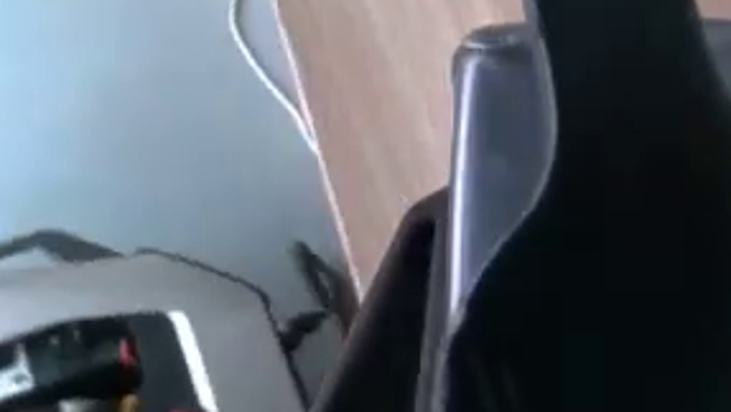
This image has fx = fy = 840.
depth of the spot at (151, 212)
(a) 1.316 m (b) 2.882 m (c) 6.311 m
(a)
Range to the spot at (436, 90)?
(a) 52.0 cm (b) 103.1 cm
(a)
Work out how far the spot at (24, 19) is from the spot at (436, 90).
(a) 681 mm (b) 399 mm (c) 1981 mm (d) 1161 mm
(d)
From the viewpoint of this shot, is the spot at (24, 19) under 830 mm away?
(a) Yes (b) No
(b)
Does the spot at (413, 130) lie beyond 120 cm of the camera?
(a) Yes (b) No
(b)
